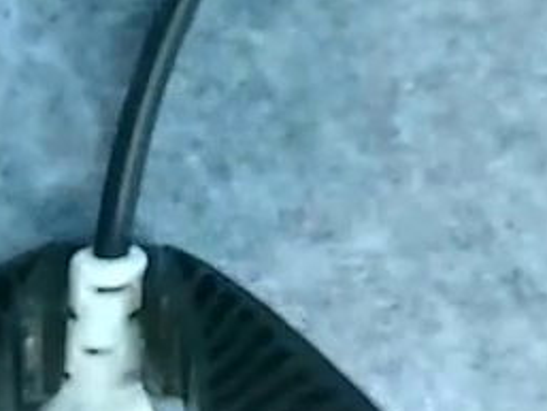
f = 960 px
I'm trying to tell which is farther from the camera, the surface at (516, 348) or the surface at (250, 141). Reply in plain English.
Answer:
The surface at (516, 348), I'd say.
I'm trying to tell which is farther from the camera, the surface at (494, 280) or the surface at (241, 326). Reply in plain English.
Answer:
The surface at (494, 280), I'd say.
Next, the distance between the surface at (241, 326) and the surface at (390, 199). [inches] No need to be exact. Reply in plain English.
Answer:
The distance is about 1 in.
